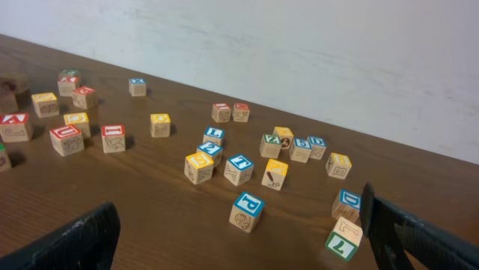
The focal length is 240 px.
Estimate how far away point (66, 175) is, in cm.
31.2
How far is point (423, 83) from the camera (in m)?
0.525
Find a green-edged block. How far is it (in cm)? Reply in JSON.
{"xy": [338, 244], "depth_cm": 28.5}
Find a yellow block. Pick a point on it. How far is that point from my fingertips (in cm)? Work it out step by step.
Where the fingertips would meet: pixel (236, 223), depth ≈ 9.5 cm
Yellow block: pixel (277, 167), depth ≈ 36.1 cm
Ahead = object depth − fingertip depth = 36.1 − 9.5 = 26.6 cm
Right of the fingertips ≈ 6.0 cm
Down from the fingertips ≈ 1.5 cm
Total distance = √(ahead² + right² + down²) = √(26.6² + 6.0² + 1.5²) = 27.3 cm
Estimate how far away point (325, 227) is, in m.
0.324
